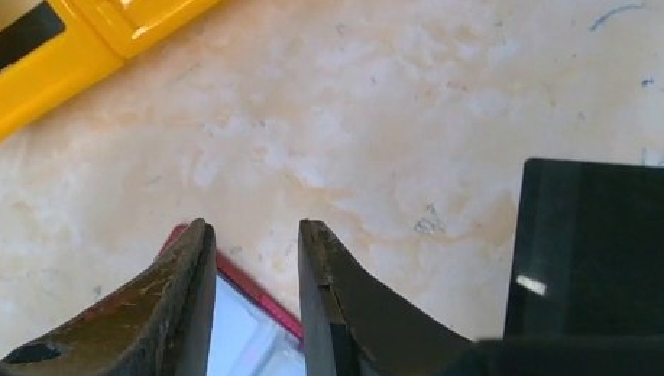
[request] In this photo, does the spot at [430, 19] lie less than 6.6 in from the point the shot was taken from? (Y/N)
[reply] N.
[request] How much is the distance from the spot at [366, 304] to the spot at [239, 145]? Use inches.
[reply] 8 in.
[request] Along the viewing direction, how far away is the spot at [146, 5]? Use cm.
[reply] 28 cm.
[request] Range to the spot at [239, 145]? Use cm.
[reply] 29 cm.
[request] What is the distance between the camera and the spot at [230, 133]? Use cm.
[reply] 29 cm.
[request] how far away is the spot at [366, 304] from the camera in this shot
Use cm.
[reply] 9 cm.
